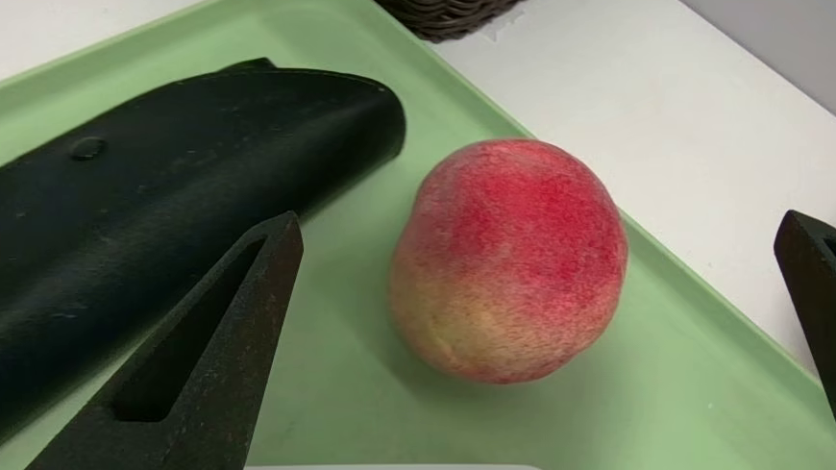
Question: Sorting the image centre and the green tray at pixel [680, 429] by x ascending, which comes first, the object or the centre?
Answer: the centre

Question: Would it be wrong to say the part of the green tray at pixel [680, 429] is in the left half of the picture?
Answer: yes

